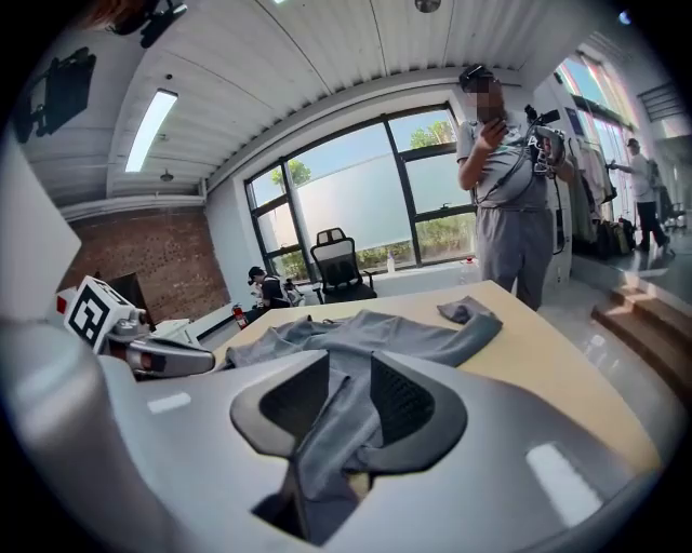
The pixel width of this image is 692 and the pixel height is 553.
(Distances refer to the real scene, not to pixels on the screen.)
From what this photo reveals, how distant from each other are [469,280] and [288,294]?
212.2 centimetres

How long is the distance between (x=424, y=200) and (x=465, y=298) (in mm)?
1860

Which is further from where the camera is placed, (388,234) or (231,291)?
(231,291)

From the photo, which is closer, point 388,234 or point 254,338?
point 254,338

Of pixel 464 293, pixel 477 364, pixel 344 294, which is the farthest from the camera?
pixel 344 294

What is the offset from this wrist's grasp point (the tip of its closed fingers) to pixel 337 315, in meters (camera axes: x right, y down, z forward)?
(-0.043, 0.097, 0.456)

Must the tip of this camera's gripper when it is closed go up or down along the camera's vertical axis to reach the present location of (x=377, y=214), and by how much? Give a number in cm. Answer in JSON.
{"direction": "up", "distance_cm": 84.4}

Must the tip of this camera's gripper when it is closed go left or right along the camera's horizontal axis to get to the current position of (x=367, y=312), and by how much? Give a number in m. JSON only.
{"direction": "right", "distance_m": 0.053}

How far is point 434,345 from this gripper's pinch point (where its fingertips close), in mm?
286

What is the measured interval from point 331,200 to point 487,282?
2181mm

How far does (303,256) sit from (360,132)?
6.603 ft

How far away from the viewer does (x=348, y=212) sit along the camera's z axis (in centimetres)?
220.1

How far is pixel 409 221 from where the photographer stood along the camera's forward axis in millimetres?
1988

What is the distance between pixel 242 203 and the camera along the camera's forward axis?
7.849ft

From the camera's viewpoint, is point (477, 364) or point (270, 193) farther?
point (270, 193)

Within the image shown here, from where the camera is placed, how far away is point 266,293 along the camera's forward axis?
5.988 feet

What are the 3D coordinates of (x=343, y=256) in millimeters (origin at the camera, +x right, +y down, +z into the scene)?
(-99, -189, 1824)

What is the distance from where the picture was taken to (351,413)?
7.90 inches

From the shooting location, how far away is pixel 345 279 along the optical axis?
1.836 metres

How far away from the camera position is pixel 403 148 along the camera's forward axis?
5.741 feet

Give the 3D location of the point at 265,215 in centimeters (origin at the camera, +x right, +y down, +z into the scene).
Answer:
(-149.9, -100.3, 255.0)

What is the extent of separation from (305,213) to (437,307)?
2392 mm

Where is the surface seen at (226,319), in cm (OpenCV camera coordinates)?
(-255.0, 93.5, 278.0)

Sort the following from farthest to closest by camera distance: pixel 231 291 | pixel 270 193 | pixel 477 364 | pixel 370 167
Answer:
pixel 231 291
pixel 270 193
pixel 370 167
pixel 477 364

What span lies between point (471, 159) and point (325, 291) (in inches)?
66.56

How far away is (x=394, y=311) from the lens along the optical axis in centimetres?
49.2

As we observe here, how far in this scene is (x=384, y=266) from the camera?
7.572 feet
